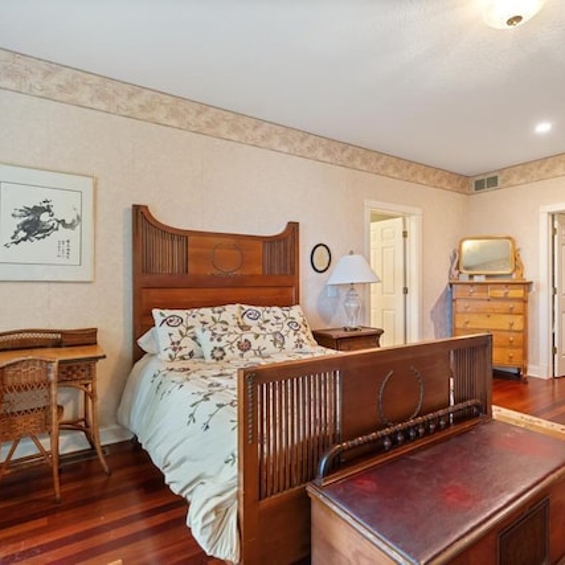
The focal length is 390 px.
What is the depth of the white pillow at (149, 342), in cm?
288.3
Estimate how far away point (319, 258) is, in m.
4.039
